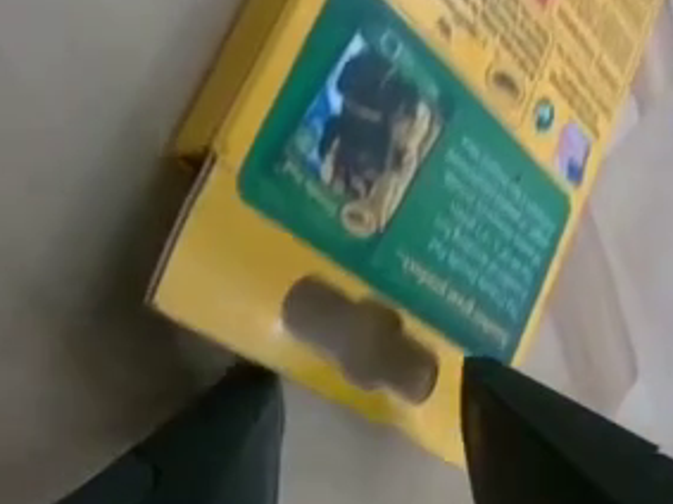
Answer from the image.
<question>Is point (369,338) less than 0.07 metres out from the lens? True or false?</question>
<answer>False.</answer>
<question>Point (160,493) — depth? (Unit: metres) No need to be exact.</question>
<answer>Around 0.06 metres.</answer>
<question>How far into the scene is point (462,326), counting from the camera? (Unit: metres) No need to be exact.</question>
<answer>Around 0.12 metres.</answer>
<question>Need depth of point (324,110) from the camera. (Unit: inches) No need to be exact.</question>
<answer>Around 4 inches.</answer>
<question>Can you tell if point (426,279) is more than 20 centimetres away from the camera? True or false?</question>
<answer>False.</answer>
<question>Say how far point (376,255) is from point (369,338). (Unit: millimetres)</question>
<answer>Around 11 millimetres.</answer>
